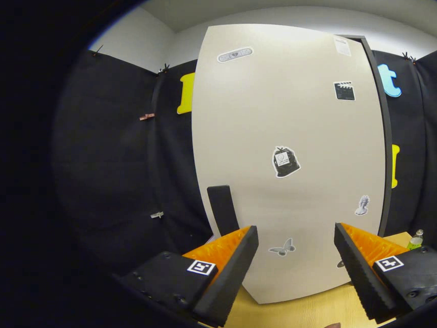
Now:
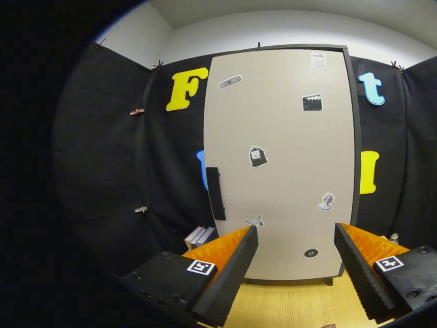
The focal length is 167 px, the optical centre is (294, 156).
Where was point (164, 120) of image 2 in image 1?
[176, 123]
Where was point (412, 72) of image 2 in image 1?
[424, 63]
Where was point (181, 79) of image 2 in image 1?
[190, 81]
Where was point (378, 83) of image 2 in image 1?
[392, 74]
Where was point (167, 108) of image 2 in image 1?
[178, 111]
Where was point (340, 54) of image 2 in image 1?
[359, 44]
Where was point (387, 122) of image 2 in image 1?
[405, 114]
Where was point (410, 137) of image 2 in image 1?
[428, 129]
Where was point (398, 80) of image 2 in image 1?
[411, 71]
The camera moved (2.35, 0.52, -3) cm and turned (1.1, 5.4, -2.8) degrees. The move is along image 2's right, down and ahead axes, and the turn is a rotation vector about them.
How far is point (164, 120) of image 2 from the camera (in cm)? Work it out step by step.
In image 1: (176, 123)
Lens distortion: too large to triangulate
Estimated depth: about 75.1 cm
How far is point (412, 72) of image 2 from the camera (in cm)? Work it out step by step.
In image 1: (424, 63)
Lens distortion: too large to triangulate
Estimated depth: about 84.1 cm
